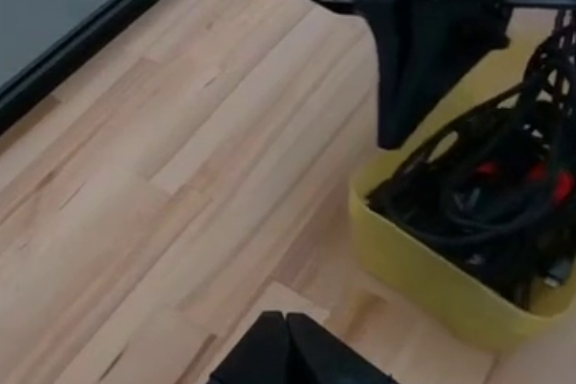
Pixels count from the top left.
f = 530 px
You're trying to reach the small yellow bin at (483, 302). Move left or right? Format: JSON
Answer: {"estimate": "right"}
How far in front of the end effector tip, along its axis, is the small yellow bin at (483, 302) (centimetres)? Format: JSON
Answer: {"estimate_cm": 15.7}
